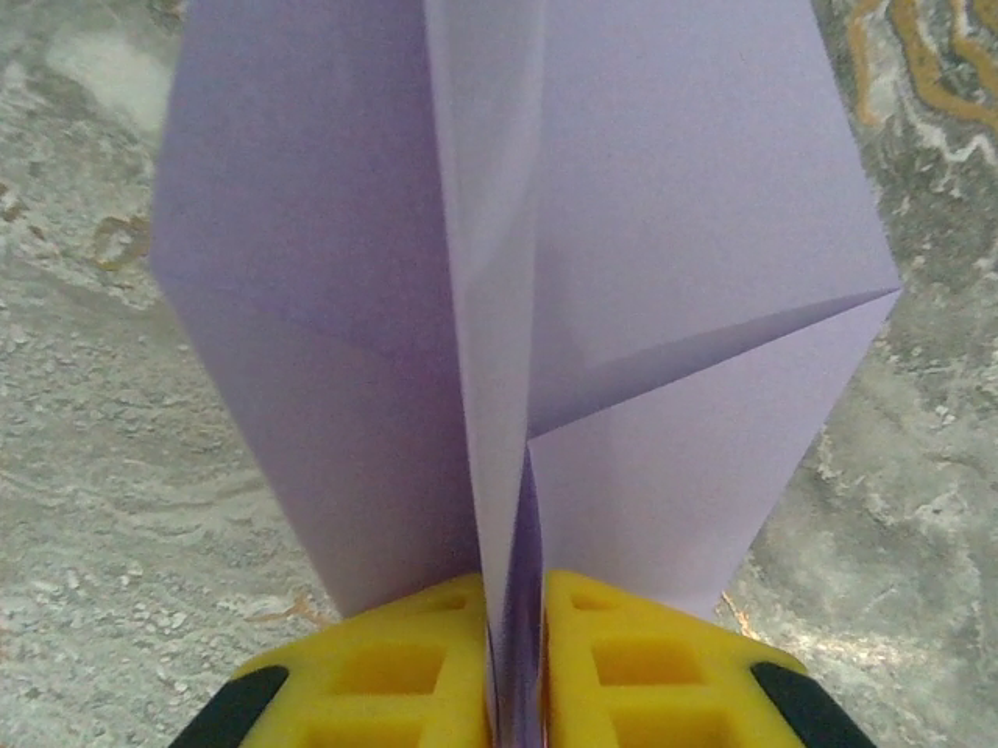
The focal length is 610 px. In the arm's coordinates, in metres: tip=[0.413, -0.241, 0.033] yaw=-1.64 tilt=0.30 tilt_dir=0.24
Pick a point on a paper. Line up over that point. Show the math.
Paper: pixel (476, 234)
Where the gripper would land: (522, 567)
Gap right in the picture ≈ -0.006 m
Gap up in the picture ≈ 0.055 m
Picture right, in the arm's axes = (cos(yaw), sin(yaw)) = (cos(-1.64), sin(-1.64)) = (-0.069, -0.998)
Picture up, in the arm's axes = (-sin(yaw), cos(yaw)) = (0.998, -0.069)
Move = gap right × picture right + gap up × picture up = -0.006 × (-0.069, -0.998) + 0.055 × (0.998, -0.069) = (0.055, 0.002) m
New position = tip + move = (0.413, -0.241) + (0.055, 0.002) = (0.468, -0.239) m
Distance to move = √(0.055² + 0.002²) = 0.055 m
Lined up before moving (within 0.02 m)? 0.055 ≥ 0.02, so no
